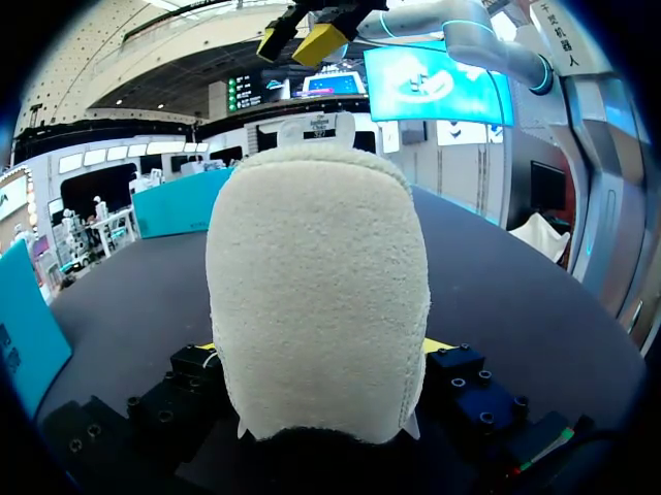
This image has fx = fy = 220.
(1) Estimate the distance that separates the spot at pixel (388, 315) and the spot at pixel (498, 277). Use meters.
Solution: Close to 0.245 m.
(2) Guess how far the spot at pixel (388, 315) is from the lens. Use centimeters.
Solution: 4.6 cm from the camera.
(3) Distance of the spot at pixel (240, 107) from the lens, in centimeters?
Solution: 485.9 cm.
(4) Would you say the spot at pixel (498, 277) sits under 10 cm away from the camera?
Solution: no
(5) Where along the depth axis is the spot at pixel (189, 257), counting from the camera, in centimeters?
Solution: I'd estimate 32.2 cm.
